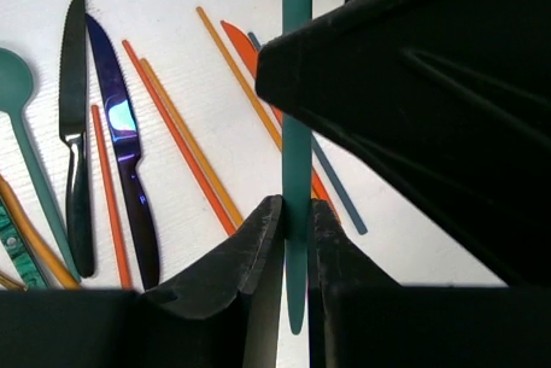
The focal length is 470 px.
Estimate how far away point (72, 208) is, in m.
0.340
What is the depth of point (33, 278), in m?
0.325
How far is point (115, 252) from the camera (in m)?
0.347
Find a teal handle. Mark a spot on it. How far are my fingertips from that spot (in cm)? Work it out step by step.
Where the fingertips would meet: pixel (297, 208), depth ≈ 14.9 cm
Teal handle: pixel (45, 194), depth ≈ 33.7 cm
Ahead = object depth - fingertip depth = 33.7 - 14.9 = 18.8 cm
Right of the fingertips ≈ -18.9 cm
Down from the fingertips ≈ 1.2 cm
Straight-line distance = √(ahead² + right² + down²) = √(18.8² + (-18.9)² + 1.2²) = 26.7 cm
